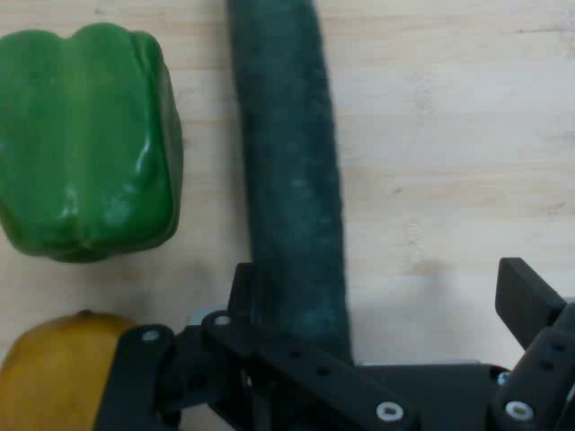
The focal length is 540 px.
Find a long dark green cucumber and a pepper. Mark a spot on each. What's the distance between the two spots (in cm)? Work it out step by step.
Long dark green cucumber: pixel (292, 175), depth ≈ 20.7 cm
Pepper: pixel (92, 148), depth ≈ 17.5 cm
Difference across the image ≈ 6.4 cm
Depth difference = 20.7 − 17.5 = 3.2 cm
Total distance = √(difference across the image² + depth difference²) = √(6.4² + 3.2²) = 7.2 cm
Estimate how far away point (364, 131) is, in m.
0.243
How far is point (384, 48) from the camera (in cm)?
25.1
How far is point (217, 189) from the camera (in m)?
0.238
